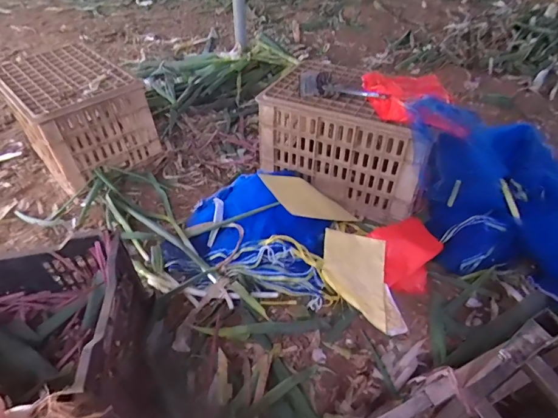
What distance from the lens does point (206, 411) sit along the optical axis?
2.185ft

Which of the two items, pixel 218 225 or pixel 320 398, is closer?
pixel 320 398

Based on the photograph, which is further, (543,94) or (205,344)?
(543,94)

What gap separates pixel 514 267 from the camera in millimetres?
889

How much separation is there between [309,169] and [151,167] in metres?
0.557

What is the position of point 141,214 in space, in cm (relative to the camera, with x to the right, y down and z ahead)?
(-40.8, 1.5, 105.8)

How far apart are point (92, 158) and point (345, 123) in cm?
78.1

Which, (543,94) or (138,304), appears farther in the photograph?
(543,94)

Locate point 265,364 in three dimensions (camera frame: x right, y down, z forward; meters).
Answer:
(-0.028, 0.319, 0.734)

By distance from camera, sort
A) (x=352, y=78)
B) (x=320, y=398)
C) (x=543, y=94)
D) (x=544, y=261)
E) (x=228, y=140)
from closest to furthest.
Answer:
(x=320, y=398) < (x=544, y=261) < (x=352, y=78) < (x=228, y=140) < (x=543, y=94)

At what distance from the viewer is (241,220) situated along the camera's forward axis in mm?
965

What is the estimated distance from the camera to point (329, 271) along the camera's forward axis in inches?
33.42

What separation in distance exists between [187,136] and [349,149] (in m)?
0.711

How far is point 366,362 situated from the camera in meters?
0.769

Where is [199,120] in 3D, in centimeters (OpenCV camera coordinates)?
(-32.2, -35.9, 145.0)

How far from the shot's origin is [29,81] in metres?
1.107

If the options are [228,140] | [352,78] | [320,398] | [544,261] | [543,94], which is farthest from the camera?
[543,94]

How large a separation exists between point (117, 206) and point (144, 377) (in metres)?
0.557

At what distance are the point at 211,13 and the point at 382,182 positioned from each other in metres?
2.059

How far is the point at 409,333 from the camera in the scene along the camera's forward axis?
0.812 meters

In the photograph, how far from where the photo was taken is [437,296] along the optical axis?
2.769 ft

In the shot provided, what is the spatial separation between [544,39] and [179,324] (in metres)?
2.092

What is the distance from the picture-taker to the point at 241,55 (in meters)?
1.789
